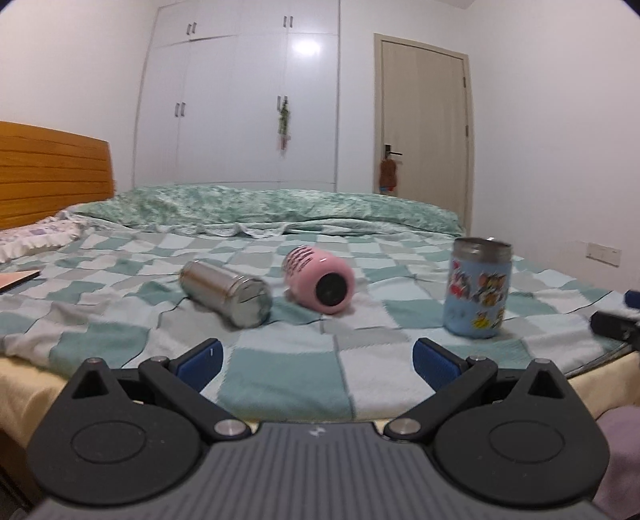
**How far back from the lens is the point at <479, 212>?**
approximately 2301 mm

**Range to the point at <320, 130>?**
approximately 2162 mm

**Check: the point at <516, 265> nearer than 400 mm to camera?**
no

